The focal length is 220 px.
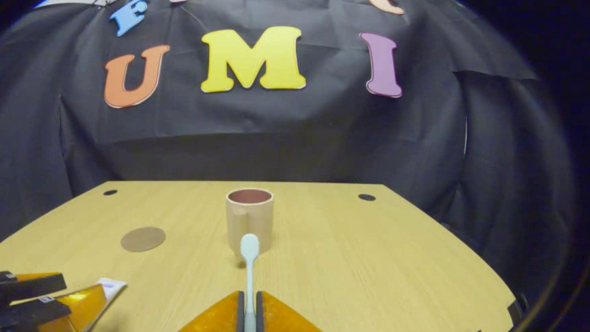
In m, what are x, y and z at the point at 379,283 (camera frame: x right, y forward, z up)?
(0.133, 0.260, -0.175)

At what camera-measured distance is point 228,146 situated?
72.5 cm

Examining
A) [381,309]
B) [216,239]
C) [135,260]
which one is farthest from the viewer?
[216,239]

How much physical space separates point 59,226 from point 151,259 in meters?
0.39

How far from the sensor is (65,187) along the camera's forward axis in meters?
0.53

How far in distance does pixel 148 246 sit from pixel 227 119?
532 mm

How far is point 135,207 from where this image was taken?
18.34 inches

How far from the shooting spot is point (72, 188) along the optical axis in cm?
55.7

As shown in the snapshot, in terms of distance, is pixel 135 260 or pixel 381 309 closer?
pixel 381 309

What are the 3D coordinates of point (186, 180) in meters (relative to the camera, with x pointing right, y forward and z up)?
(-0.385, 0.730, -0.046)

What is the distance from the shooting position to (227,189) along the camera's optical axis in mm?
641

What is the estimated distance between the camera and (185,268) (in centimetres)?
25.9

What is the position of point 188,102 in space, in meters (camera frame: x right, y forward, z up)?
(-0.349, 0.693, 0.274)

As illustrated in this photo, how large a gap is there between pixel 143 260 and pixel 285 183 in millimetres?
510

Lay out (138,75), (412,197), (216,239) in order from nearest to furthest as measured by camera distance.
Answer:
(216,239) < (138,75) < (412,197)

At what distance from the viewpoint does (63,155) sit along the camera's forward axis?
1.731 ft

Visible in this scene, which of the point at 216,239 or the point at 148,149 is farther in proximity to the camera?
the point at 148,149

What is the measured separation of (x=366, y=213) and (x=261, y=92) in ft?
1.74

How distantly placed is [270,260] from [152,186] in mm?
577

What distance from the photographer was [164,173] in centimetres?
71.5

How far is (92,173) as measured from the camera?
618 millimetres

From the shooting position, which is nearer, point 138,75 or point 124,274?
point 124,274

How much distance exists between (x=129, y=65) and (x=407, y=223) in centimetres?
111.4
